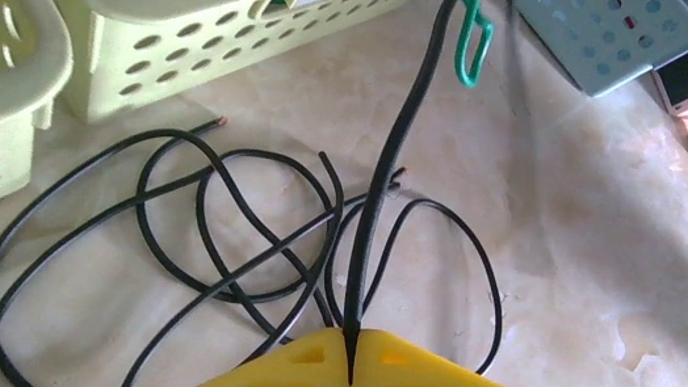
Quick question: if the gripper goes left, does it move toward the blue basket at 600,5?
Options: Yes | No
No

Which lateral direction increases the gripper's distance from the pale yellow perforated plastic basket at 3,51?
Options: right | left
right

To get the blue basket at 600,5 over to the pale yellow perforated plastic basket at 3,51, would it have to move closer to the camera or farther from the camera?
Options: closer | farther
closer

If the gripper has to get away from the blue basket at 600,5, which way should it move vertically in the image, down or up?
Options: down | up
down

